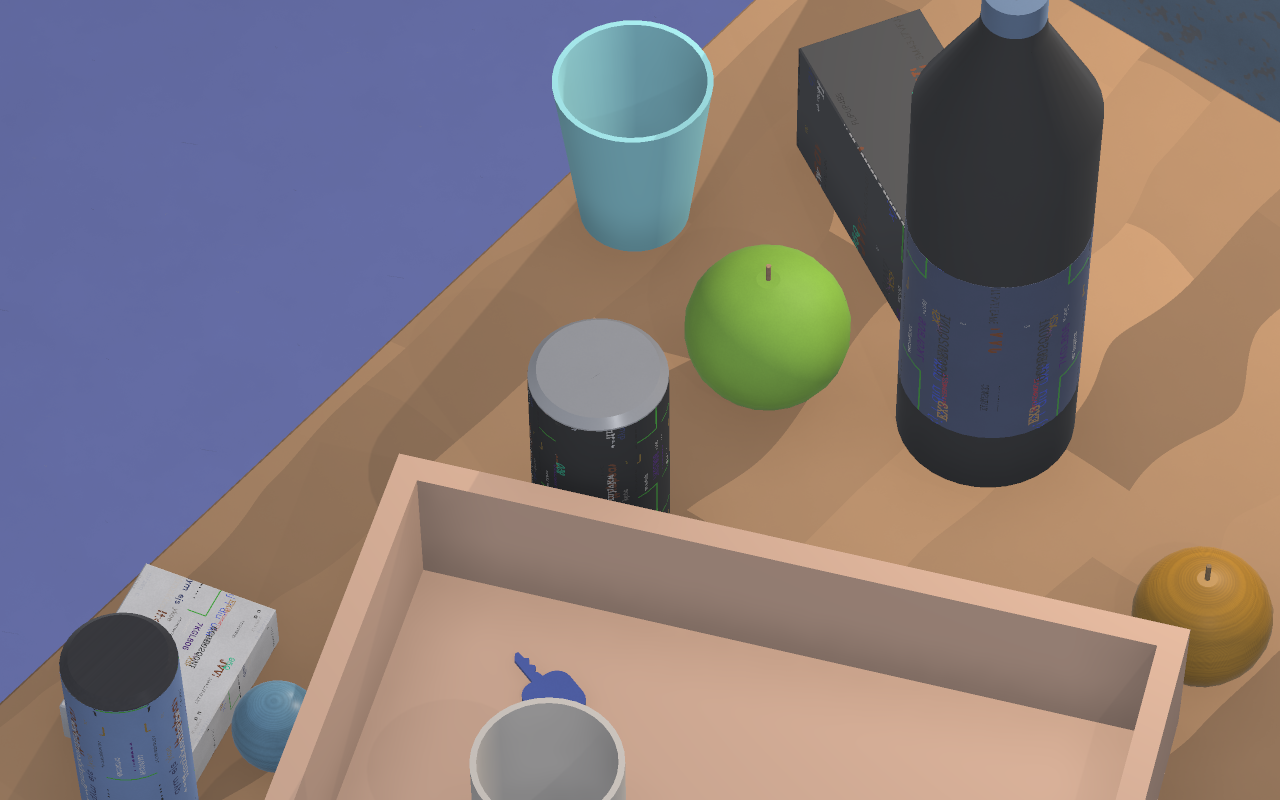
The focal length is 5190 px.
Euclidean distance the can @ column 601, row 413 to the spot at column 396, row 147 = 1.5 m.
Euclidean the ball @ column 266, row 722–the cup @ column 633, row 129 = 0.4 m.
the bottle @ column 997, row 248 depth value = 2.4 m.
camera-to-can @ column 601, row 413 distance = 2.4 m.
